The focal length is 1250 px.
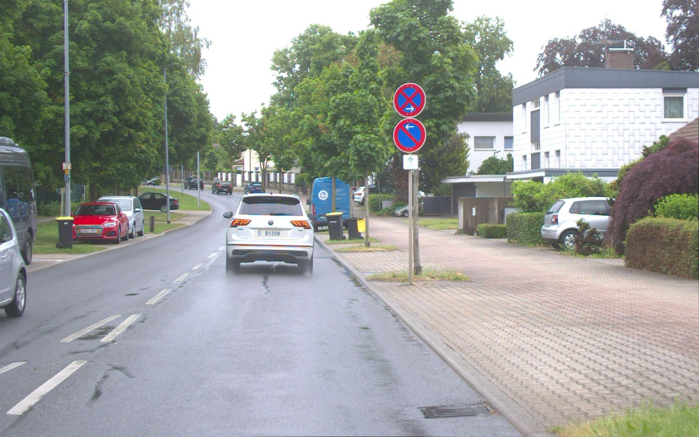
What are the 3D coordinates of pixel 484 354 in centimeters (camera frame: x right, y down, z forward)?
(127, 129, 1149)

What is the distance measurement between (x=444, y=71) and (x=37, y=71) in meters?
15.9

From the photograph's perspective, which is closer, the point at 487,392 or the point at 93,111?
the point at 487,392

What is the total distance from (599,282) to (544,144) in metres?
45.0

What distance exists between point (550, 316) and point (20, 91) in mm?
23145

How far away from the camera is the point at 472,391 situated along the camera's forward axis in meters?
9.76

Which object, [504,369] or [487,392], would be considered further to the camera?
[504,369]

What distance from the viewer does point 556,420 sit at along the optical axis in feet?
27.0

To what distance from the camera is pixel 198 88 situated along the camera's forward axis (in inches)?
2983

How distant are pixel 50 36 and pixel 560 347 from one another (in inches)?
1272

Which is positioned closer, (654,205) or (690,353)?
(690,353)

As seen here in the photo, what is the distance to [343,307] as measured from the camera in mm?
17116

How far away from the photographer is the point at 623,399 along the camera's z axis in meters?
8.93

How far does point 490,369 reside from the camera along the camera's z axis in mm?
10791

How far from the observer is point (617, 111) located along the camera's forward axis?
56.7 meters

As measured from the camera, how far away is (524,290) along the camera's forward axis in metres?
19.1

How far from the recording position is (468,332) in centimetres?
1347

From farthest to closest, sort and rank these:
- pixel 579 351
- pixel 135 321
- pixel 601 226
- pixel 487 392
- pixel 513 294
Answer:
pixel 601 226, pixel 513 294, pixel 135 321, pixel 579 351, pixel 487 392

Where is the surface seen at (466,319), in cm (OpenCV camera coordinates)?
(143, 125, 1493)

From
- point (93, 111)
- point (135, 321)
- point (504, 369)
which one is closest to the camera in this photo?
point (504, 369)

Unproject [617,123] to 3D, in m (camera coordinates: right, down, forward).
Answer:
(12.30, -4.08, 56.67)

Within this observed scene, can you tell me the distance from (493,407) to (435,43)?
15008mm

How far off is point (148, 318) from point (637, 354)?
6.63 metres
